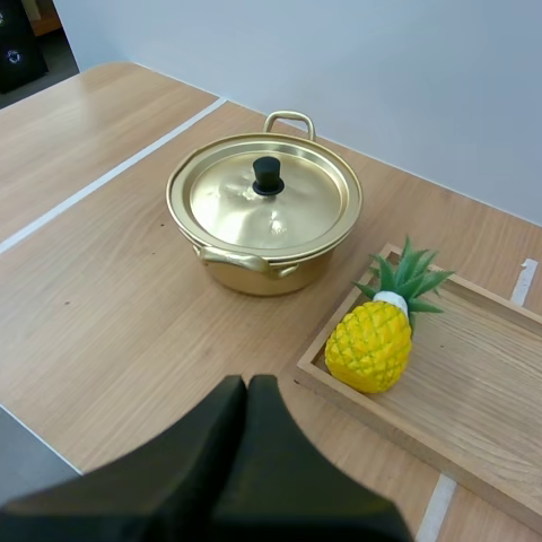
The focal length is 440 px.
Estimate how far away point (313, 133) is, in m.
0.441
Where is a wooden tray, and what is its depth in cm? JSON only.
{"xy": [522, 396], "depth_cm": 34.1}
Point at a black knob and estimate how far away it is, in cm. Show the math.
Pixel: (267, 174)
Opposite edges: (268, 156), (268, 195)
Size in the image = 195 − 156 = 39 px
Real size ≈ 3.3 cm
Distance = focal length × real size / size in the image = 440 × 3.3 / 39 = 37.2 cm
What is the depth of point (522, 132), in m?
0.431
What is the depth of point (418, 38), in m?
0.426
